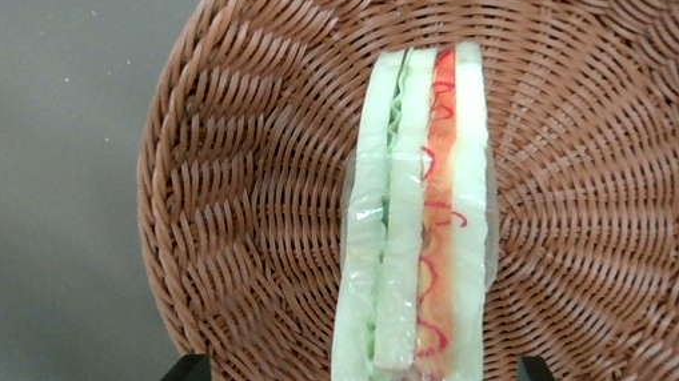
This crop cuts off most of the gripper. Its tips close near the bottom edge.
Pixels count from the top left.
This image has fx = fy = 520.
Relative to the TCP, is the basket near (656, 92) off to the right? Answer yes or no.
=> yes
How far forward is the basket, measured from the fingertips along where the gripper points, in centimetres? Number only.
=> 9.4
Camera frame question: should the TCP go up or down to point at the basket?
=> up
